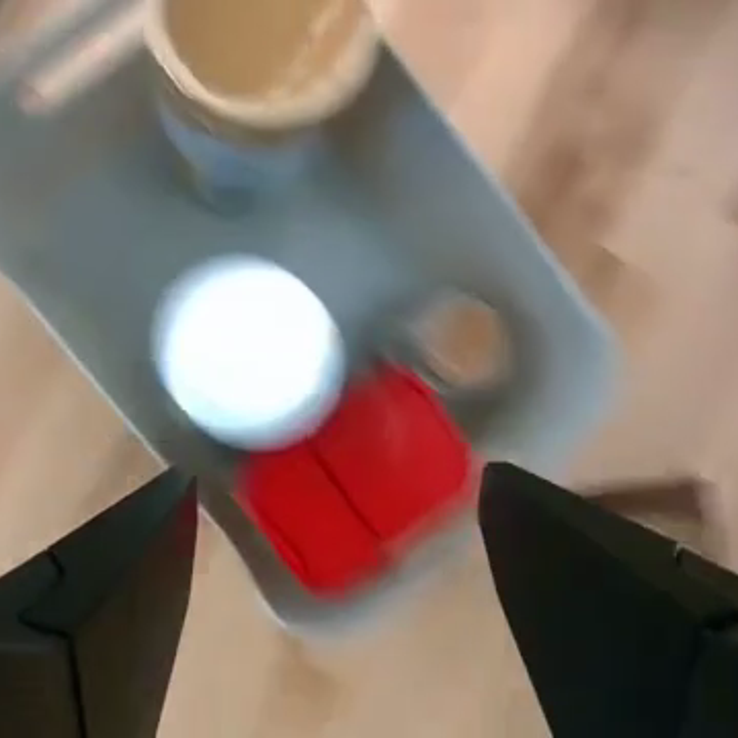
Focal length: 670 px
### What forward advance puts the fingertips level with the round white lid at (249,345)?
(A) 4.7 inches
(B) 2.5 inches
B

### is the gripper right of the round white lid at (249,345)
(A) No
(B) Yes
B

